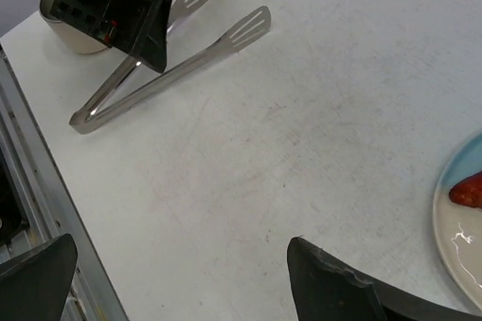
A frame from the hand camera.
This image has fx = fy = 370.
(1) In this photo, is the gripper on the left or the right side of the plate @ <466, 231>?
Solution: left
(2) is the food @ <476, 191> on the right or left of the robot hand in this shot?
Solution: right
